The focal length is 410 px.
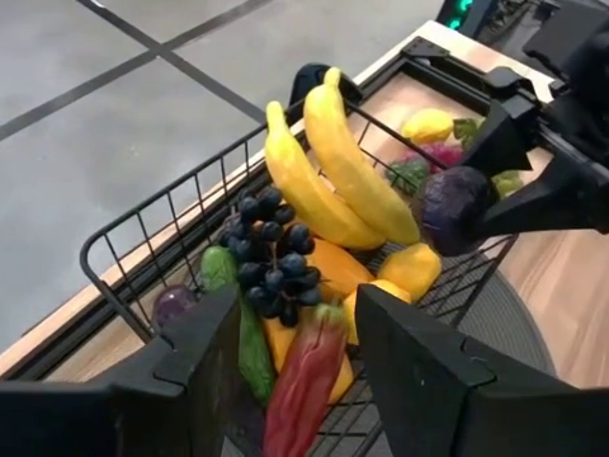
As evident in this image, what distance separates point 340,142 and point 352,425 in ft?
0.782

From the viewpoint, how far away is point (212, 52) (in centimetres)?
199.0

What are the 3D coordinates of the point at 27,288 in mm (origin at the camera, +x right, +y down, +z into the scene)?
(-859, 187, 1192)

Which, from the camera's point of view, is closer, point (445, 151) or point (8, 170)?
point (445, 151)

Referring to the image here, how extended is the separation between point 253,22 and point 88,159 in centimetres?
121.7

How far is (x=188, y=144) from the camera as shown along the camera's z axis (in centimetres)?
162.7

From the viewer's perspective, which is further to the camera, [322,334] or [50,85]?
[50,85]

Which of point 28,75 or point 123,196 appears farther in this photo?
point 28,75

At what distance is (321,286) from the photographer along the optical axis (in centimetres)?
36.4

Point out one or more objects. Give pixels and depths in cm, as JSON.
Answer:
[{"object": "red chilli", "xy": [302, 373], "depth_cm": 29.6}]

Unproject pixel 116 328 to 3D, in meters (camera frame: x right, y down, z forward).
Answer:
(-0.172, 0.091, 0.360)

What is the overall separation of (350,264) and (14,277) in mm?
1265

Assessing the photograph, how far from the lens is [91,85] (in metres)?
1.727

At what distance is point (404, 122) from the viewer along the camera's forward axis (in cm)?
58.5

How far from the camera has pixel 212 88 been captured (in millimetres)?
1838

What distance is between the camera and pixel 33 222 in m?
1.318

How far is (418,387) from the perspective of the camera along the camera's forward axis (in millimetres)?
74

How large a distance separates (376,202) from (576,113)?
155mm
